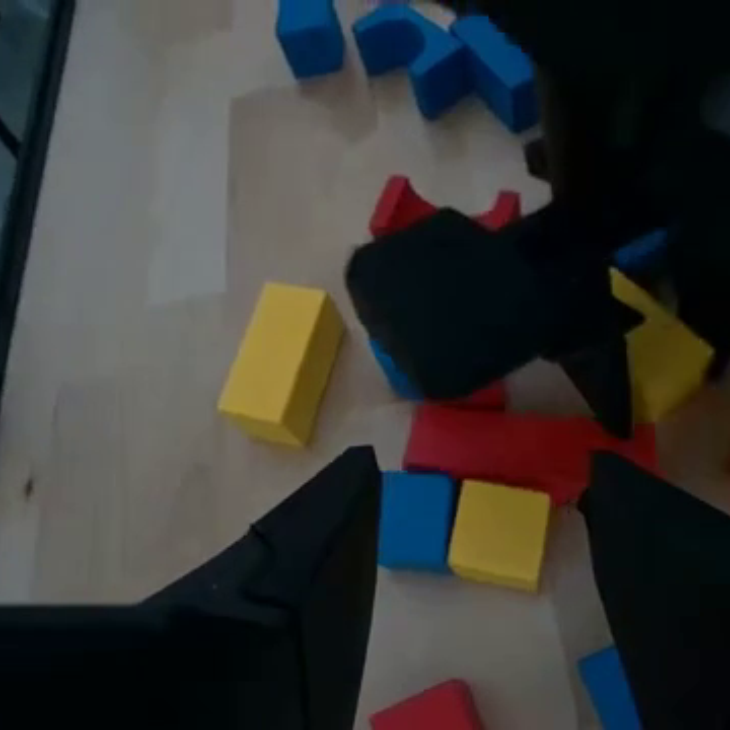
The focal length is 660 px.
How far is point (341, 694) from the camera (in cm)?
8.0
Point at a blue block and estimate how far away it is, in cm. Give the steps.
Pixel: (414, 516)
Opposite edges: (411, 571), (421, 474)
Size in pixels = sqrt((421 - 411)^2 + (571 - 474)^2) = 98 px
True size: about 3.3 cm
Depth = focal length * true size / size in pixels = 660 * 3.3 / 98 = 22.2 cm
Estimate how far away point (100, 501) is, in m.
0.285
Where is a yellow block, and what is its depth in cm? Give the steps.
Pixel: (497, 534)
Opposite edges: (493, 583), (510, 488)
Size in pixels = sqrt((510 - 493)^2 + (583 - 488)^2) = 97 px
True size: about 3.2 cm
Depth = focal length * true size / size in pixels = 660 * 3.2 / 97 = 21.8 cm
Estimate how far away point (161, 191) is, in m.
0.362
